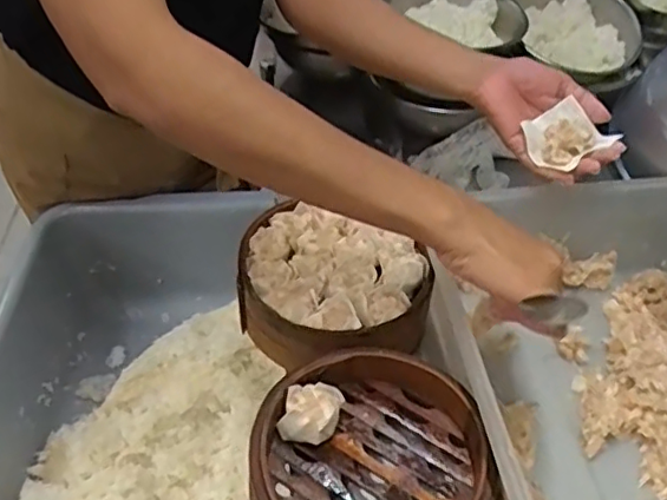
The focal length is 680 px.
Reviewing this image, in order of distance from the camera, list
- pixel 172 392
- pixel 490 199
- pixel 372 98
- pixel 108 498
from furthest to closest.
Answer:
pixel 372 98
pixel 172 392
pixel 108 498
pixel 490 199

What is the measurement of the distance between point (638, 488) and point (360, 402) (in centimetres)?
21.6

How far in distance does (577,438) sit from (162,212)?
22.77 inches

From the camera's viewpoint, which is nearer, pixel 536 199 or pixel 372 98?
pixel 536 199

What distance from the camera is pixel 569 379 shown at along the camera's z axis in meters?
0.572

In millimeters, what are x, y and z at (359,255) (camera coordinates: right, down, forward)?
(22, 4, 583)

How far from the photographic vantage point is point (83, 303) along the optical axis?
921 mm

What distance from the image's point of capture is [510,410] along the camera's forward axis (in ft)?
1.782

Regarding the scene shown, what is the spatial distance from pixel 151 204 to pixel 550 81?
1.701 ft

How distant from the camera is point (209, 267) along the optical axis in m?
0.937

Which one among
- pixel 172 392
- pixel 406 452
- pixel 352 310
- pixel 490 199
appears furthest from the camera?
pixel 172 392

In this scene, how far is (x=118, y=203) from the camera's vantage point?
872 mm

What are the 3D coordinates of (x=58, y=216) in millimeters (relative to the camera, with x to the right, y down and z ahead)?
(-341, -42, 858)

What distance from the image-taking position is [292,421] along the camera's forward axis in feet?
1.551

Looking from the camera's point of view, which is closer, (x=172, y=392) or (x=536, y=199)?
(x=536, y=199)

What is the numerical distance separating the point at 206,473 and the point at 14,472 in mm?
193

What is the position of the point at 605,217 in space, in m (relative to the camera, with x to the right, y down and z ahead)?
(0.253, -0.030, 0.626)

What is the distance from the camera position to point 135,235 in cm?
89.9

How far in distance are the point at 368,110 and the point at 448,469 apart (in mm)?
509

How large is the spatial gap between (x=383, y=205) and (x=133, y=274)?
567mm

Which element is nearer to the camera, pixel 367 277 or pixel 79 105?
pixel 367 277

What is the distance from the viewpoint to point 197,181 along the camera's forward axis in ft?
2.867

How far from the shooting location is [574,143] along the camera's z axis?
573 millimetres
